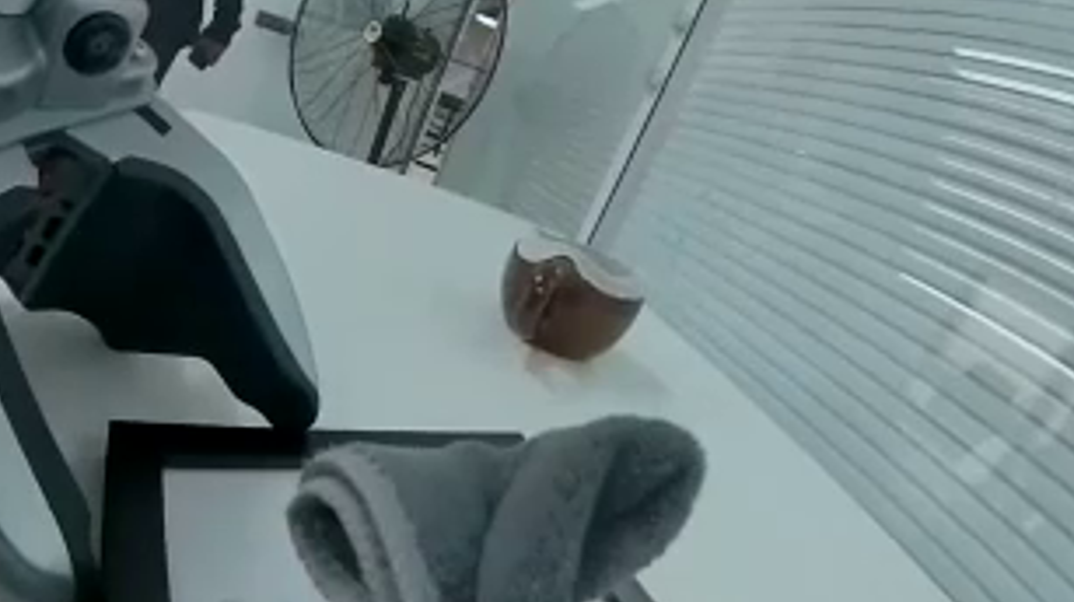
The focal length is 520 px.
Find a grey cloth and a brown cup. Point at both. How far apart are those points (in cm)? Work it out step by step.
Grey cloth: pixel (463, 554), depth ~ 8.7 cm
Brown cup: pixel (564, 299), depth ~ 32.3 cm
Difference in the image plane ~ 8.7 cm
Depth difference = 32.3 - 8.7 = 23.6 cm
Straight-line distance = sqrt(difference in the image plane**2 + depth difference**2) = sqrt(8.7**2 + 23.6**2) = 25.2 cm
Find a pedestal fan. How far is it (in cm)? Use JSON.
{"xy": [404, 19], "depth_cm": 132.8}
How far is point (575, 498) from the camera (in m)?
0.089
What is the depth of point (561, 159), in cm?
93.6
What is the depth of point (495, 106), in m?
1.364
